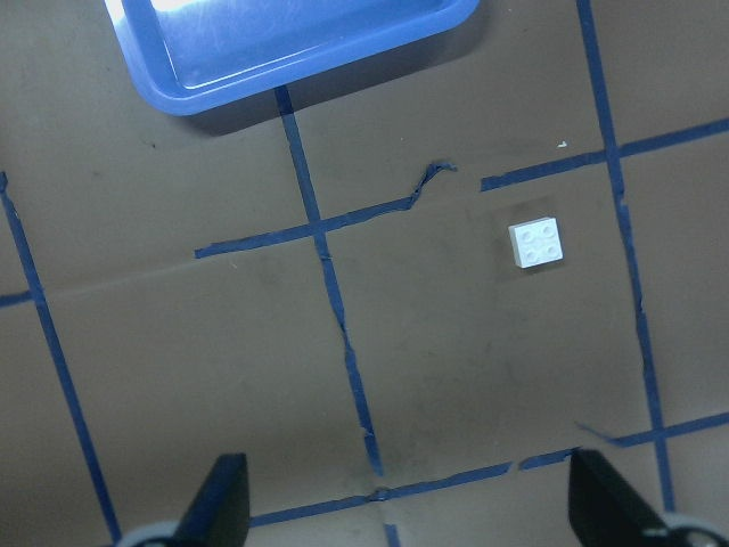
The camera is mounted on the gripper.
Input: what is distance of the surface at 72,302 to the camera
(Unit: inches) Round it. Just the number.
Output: 17
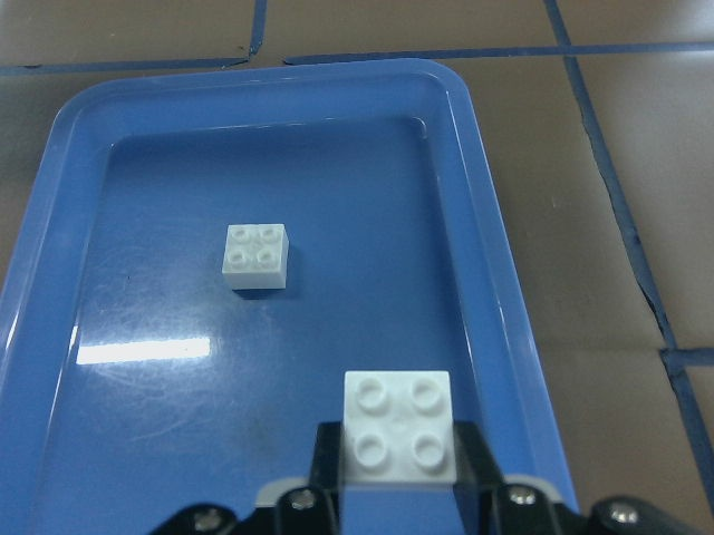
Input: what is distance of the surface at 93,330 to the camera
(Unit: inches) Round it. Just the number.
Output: 11
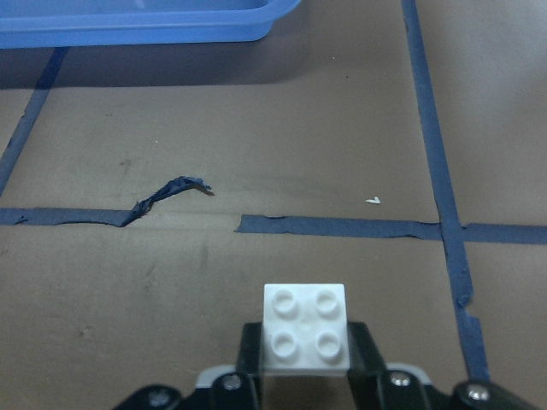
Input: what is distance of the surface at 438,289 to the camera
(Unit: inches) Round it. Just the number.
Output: 7
